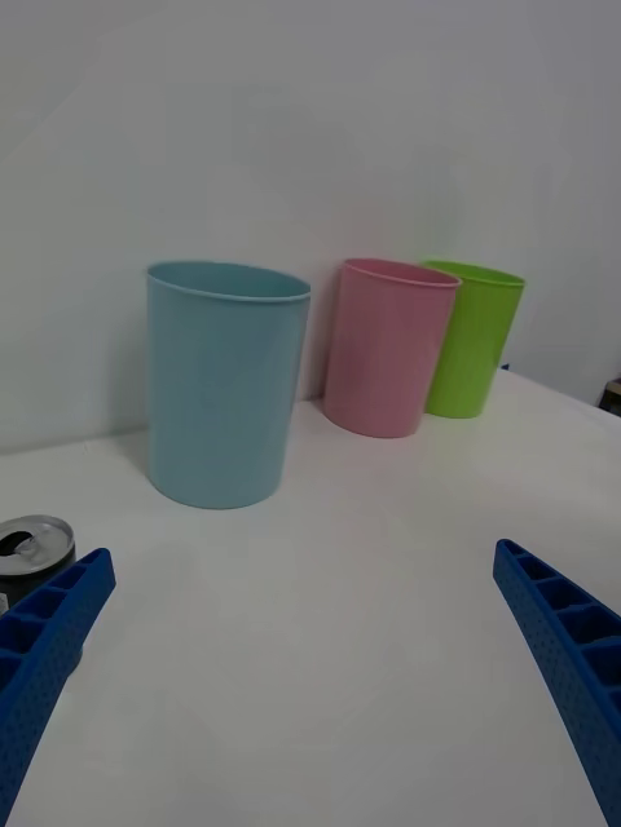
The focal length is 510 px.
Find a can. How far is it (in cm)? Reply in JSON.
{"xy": [31, 552], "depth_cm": 29.8}
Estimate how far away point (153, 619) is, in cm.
38.2
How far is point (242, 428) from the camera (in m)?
0.483
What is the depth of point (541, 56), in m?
0.794
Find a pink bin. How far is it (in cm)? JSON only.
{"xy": [388, 334], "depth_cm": 66.1}
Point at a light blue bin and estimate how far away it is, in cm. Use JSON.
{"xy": [223, 363], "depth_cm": 44.7}
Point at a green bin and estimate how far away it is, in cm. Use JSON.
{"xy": [479, 326], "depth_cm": 74.7}
